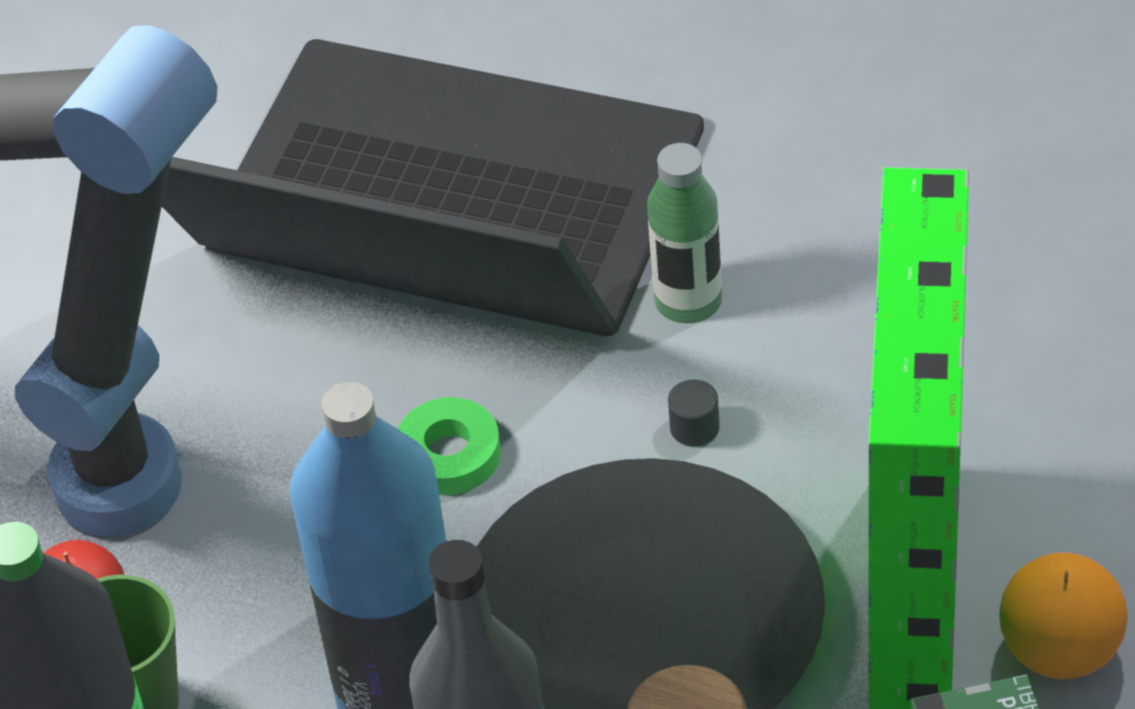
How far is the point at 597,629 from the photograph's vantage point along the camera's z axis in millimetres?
2176

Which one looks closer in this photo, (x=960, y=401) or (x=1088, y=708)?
(x=960, y=401)

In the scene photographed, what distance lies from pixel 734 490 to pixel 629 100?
0.384 metres

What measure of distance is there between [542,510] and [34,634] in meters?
0.446

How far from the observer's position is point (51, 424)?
2185mm

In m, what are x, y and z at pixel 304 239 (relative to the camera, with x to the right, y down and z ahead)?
(-0.184, -0.080, 2.312)

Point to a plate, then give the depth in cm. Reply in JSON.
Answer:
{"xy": [654, 582], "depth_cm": 219.7}

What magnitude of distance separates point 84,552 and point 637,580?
1.202 ft

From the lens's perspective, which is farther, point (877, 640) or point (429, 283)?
point (429, 283)

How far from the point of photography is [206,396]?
2.333 metres

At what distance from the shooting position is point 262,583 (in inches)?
87.58

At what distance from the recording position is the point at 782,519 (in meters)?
2.200

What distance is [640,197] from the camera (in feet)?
7.906

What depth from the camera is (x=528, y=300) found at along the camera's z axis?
2306mm

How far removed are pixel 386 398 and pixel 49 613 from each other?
479mm

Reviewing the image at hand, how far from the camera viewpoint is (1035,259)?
236.1 centimetres

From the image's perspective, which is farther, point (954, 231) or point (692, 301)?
point (692, 301)

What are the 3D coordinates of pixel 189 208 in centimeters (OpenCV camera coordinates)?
(-26.5, -10.2, 231.7)
